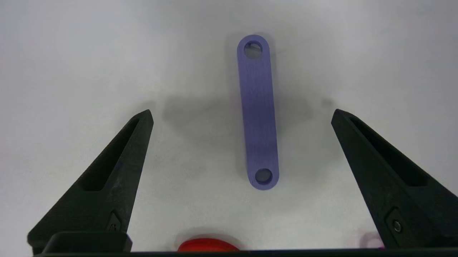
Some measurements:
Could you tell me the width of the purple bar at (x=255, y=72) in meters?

0.018 m

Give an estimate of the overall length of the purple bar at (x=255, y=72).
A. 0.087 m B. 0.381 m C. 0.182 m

A

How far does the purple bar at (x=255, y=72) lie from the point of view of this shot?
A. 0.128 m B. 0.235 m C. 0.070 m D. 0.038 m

A

